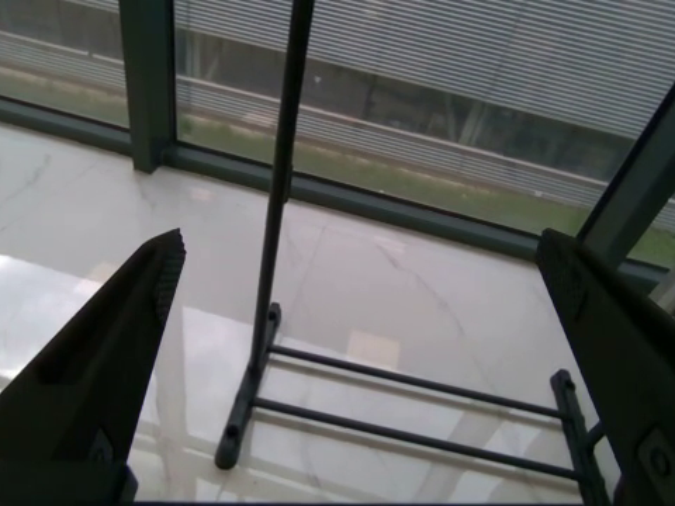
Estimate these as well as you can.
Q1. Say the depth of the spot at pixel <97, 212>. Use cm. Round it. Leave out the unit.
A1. 125

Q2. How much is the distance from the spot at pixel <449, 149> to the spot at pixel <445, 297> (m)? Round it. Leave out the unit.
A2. 0.46

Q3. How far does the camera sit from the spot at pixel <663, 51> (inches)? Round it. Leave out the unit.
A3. 46

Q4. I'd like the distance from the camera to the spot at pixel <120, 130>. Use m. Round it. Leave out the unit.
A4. 1.49

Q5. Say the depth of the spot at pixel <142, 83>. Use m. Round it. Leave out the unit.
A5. 1.28

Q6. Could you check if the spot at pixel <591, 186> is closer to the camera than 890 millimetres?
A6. No

